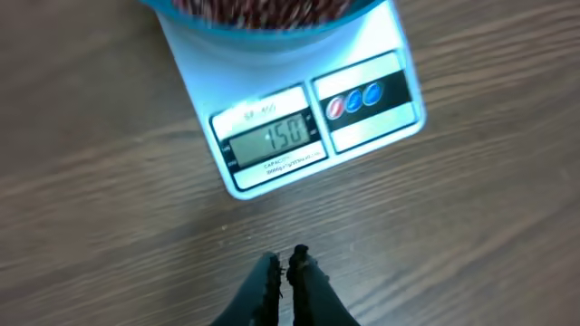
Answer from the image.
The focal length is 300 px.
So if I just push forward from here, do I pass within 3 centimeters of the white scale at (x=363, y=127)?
No

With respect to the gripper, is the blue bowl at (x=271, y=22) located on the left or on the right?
left

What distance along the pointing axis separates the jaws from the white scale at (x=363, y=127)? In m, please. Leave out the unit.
0.132

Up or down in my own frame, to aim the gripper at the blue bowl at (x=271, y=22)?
up

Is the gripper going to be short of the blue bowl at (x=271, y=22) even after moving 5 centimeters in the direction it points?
Yes

